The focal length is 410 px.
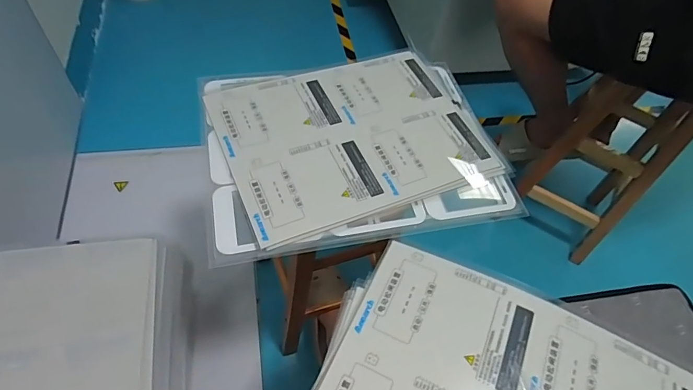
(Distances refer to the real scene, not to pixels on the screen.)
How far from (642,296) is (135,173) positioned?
131.9 cm

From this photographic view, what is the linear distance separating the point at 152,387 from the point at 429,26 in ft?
4.435

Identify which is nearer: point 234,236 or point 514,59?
point 234,236

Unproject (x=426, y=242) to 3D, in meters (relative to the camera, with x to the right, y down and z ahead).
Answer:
(0.254, 0.150, 1.310)

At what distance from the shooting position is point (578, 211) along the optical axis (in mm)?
1199

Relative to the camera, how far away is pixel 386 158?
1.958 ft

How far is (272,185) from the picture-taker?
1.802 ft

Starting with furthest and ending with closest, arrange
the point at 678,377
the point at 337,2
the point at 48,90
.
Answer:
the point at 337,2, the point at 48,90, the point at 678,377

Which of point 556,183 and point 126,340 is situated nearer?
point 126,340

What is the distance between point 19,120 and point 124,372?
70.7cm

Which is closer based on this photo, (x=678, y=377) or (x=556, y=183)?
(x=678, y=377)

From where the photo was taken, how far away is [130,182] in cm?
127.4

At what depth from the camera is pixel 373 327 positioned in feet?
1.504

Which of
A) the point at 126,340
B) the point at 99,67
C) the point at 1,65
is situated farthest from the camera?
the point at 99,67

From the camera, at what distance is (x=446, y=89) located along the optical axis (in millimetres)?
697

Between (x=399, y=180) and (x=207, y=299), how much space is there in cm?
74.8

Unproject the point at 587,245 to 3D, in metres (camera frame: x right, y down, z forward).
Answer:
(0.728, 0.152, 1.248)

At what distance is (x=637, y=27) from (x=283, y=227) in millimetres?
701

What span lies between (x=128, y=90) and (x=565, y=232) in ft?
5.329

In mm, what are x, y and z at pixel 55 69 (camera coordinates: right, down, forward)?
(-846, -366, 1203)

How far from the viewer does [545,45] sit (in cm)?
87.7

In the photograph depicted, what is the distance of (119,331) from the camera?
72.0 centimetres

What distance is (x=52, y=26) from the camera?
4.338 ft
